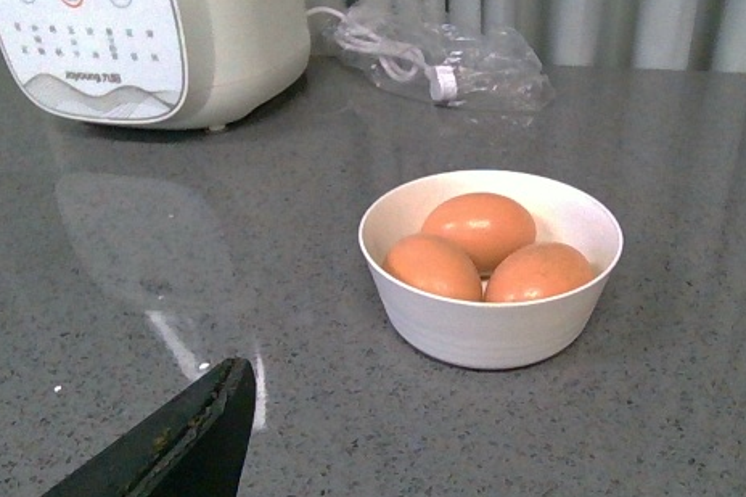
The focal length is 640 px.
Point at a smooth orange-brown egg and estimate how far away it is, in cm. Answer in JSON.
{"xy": [544, 269], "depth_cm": 26.7}
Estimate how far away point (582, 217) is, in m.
0.316
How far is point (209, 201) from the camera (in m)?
0.409
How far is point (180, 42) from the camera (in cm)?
43.5
